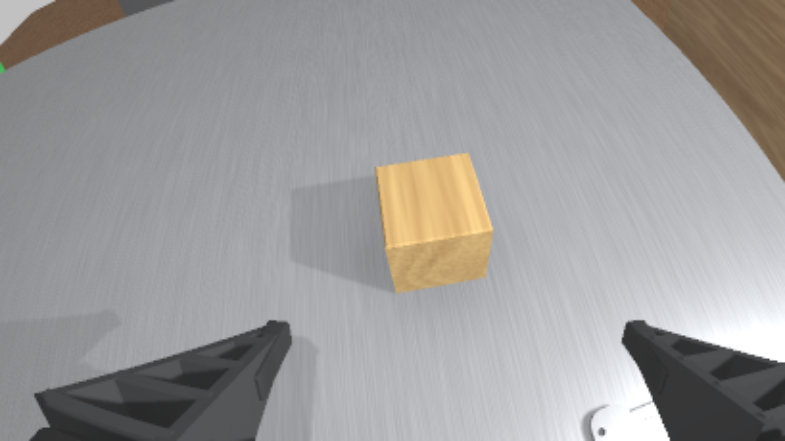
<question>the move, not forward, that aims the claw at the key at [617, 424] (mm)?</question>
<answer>79 mm to the right and 83 mm down should do it.</answer>
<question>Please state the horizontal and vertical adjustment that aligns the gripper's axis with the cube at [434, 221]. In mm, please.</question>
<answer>About 6 mm to the left and 4 mm up.</answer>
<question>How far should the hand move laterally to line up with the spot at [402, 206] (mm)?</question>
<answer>Best guess: 20 mm to the left.</answer>
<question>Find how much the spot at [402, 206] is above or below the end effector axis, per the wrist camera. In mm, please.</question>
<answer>Just 8 mm up.</answer>
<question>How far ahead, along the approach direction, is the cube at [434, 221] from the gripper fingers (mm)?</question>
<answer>Roughly 87 mm ahead of the tips.</answer>
